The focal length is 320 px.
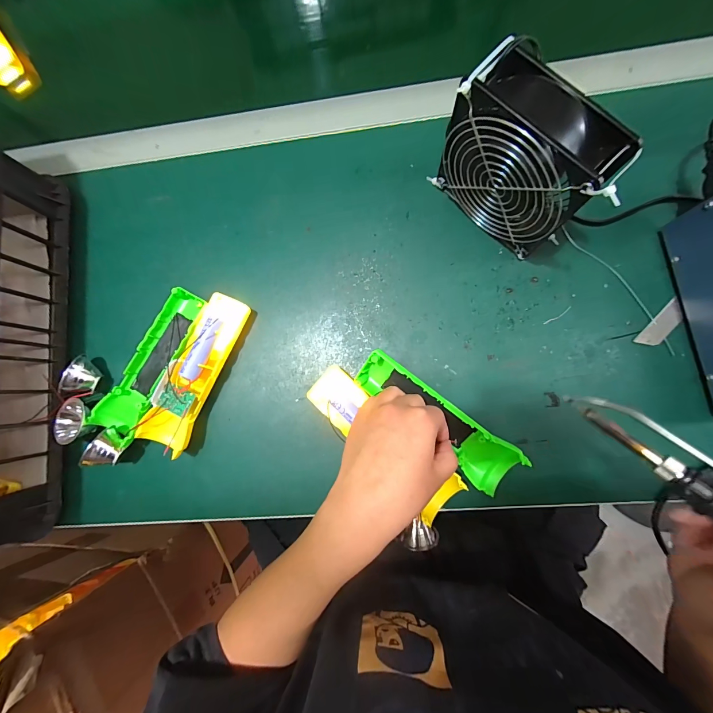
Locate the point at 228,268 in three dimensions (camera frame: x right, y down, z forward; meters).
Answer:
(-0.142, -0.097, 0.356)

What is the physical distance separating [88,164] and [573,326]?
0.56 m

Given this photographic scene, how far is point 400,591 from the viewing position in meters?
0.29

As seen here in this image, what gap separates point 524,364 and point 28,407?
0.53 metres

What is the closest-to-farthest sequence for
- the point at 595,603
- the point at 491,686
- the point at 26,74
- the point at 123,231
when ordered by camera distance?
the point at 491,686 < the point at 123,231 < the point at 26,74 < the point at 595,603

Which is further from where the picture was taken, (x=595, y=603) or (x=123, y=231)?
(x=595, y=603)

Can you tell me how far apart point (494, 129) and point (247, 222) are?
252mm

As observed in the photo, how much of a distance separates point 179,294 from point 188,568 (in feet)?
1.79

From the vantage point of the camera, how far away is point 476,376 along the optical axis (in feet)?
1.03

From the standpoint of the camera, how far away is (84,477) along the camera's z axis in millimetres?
343

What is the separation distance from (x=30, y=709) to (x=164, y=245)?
49.0 cm

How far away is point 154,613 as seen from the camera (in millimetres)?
498

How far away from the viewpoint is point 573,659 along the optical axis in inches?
8.17

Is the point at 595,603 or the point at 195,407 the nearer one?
the point at 195,407

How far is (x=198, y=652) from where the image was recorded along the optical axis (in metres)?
0.26

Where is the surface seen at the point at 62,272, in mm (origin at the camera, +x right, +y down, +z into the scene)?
(-327, -93, 358)

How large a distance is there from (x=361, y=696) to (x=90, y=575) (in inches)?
19.51

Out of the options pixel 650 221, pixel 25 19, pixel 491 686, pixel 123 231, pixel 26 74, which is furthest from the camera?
pixel 25 19

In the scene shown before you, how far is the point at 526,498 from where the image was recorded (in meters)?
0.29

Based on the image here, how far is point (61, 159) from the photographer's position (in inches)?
14.43

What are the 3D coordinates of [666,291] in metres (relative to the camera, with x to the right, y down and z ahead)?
(0.292, -0.061, 0.303)

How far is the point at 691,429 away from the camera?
0.28 m

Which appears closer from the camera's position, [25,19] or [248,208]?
[248,208]
